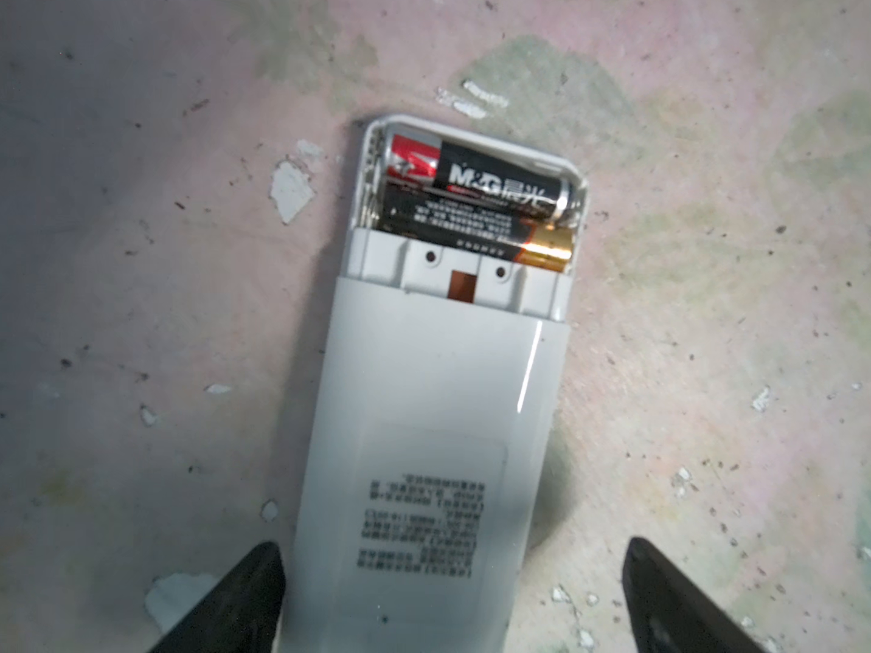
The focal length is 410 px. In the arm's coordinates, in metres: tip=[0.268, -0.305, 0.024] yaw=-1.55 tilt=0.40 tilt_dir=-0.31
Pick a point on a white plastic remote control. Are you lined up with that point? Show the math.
White plastic remote control: pixel (429, 428)
Spot straight below the gripper: (444, 559)
Error right in the image ≈ -0.003 m
Error up in the image ≈ 0.029 m
Image right, in the arm's axes = (cos(yaw), sin(yaw)) = (cos(-1.55), sin(-1.55)) = (0.021, -1.000)
Image up, in the arm's axes = (-sin(yaw), cos(yaw)) = (1.000, 0.021)
Move = error right × image right + error up × image up = -0.003 × (0.021, -1.000) + 0.029 × (1.000, 0.021) = (0.029, 0.004) m
Target = tip + move = (0.268, -0.305) + (0.029, 0.004) = (0.297, -0.301) m
Distance to move = √(0.029² + 0.004²) = 0.029 m
Lined up (within 0.02 m)? 0.029 ≥ 0.02, so no
